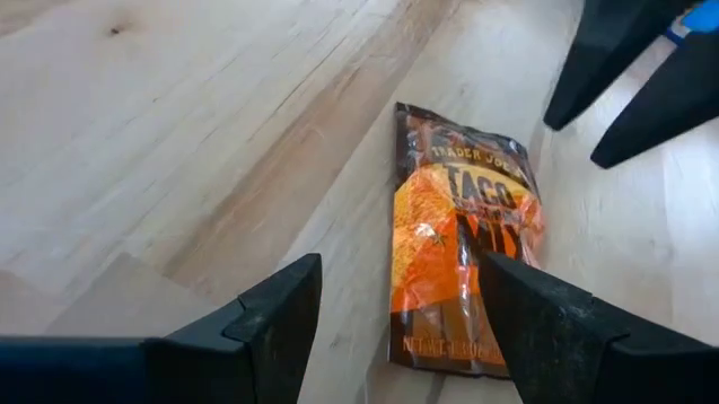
Could you estimate how far the surface at (148, 273) is from the camera? In m, please.
Around 0.116 metres
Camera-to-surface at (273, 135) range? In m, please.
Around 0.154 metres
Could you work out the distance between the surface at (148, 273) and the surface at (273, 135)? In m, please.
Around 0.071 metres
